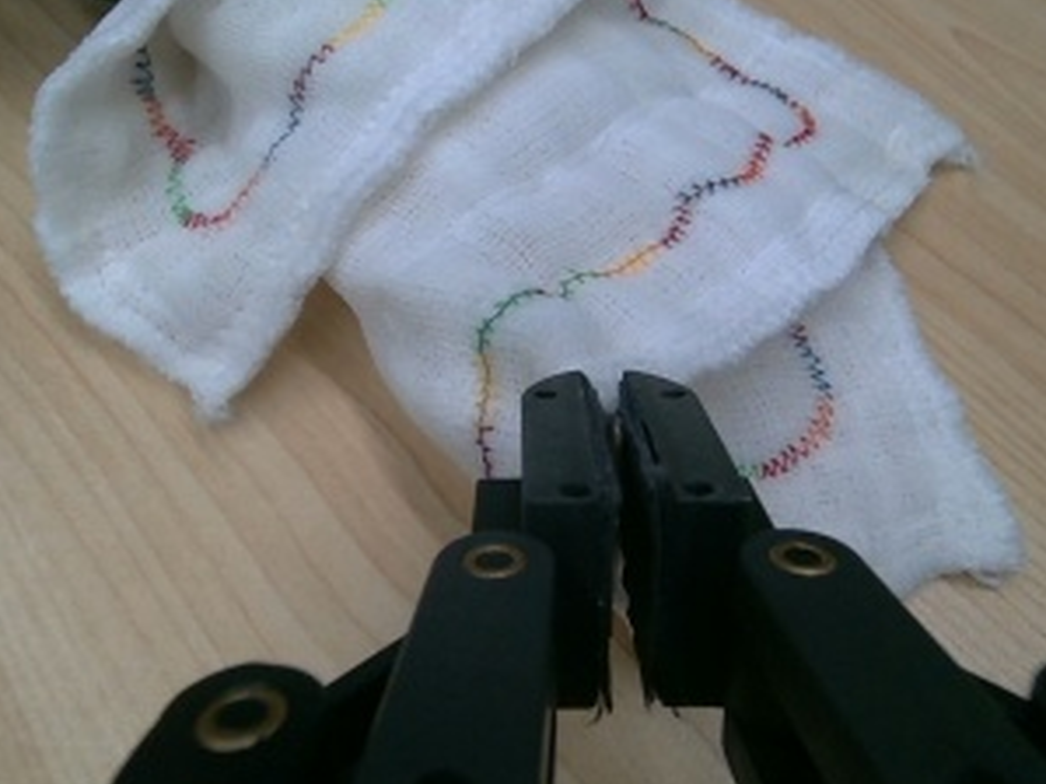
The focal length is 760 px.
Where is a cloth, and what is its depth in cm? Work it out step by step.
Position in the image: (606, 211)
Opposite edges: (47, 86), (907, 309)
Size in pixels = sqrt((907 - 47)^2 + (309 - 86)^2) = 888 px
Real size ≈ 16.2 cm
Distance from the camera = focal length * real size / size in pixels = 760 * 16.2 / 888 = 13.9 cm
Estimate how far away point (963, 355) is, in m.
0.156
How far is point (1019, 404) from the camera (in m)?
0.152
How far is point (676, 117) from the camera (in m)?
0.164
